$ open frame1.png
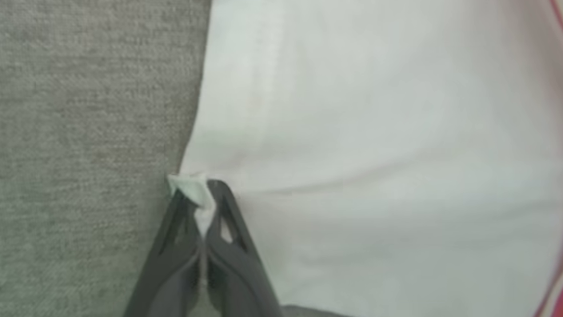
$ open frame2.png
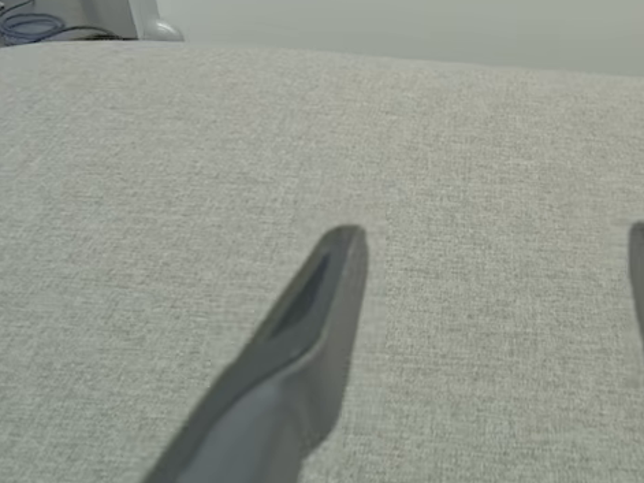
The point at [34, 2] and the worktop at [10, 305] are 132.1 cm apart.
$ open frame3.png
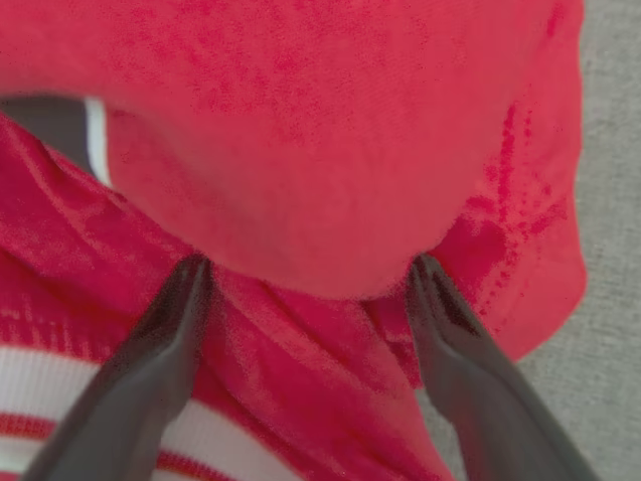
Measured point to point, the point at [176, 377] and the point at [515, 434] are 5.0 cm apart.
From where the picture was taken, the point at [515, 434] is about 6.7 cm away.
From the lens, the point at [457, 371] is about 7.9 cm away.
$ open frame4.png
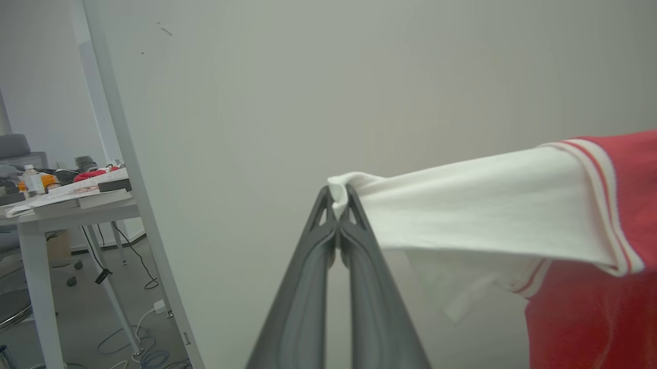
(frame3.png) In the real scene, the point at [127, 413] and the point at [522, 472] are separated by 5.3 cm, point to point.
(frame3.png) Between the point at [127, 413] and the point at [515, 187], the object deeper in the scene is the point at [515, 187].
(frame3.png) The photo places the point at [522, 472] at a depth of 6.3 cm.
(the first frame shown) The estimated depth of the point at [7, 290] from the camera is 7.9 cm.
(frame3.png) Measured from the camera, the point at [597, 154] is 11.8 cm away.
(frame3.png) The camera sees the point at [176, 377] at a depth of 7.7 cm.
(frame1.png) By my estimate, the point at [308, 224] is 10.9 cm from the camera.
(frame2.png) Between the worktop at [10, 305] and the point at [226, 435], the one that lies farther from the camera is the worktop at [10, 305].
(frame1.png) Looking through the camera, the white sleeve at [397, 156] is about 12.0 cm away.
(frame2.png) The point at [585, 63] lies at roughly 60.7 cm from the camera.
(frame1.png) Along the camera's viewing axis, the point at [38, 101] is 7.7 cm out.
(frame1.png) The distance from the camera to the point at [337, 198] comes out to 11.2 cm.
